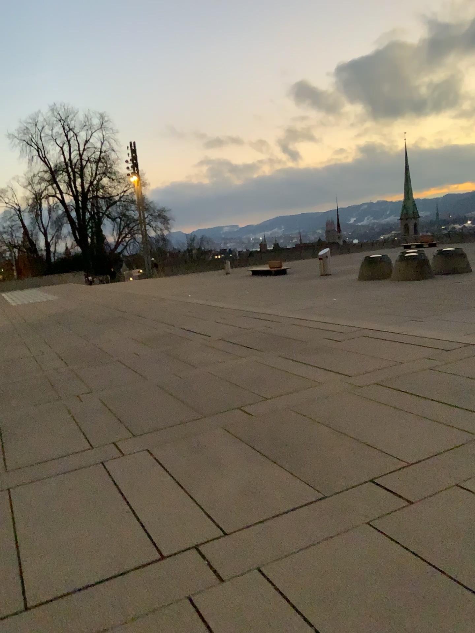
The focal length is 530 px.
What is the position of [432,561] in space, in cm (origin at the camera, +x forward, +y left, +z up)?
(269, -100, -129)

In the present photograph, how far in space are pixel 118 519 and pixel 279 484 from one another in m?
1.12

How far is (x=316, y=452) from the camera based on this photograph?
417 cm

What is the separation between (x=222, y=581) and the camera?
107 inches

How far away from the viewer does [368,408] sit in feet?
16.3

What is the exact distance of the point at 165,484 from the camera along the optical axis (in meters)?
3.90

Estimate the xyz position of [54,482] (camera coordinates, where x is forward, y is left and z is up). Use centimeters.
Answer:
(413, 143, -135)

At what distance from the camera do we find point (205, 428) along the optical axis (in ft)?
16.3

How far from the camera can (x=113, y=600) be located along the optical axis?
8.78ft

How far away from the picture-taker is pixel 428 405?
4.78m

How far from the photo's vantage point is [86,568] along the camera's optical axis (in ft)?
9.74

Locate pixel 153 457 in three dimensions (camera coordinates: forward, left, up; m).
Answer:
(4.43, 0.70, -1.24)

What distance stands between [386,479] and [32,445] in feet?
10.6

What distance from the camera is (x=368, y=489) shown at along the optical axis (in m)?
3.49

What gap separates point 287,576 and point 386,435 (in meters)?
1.91
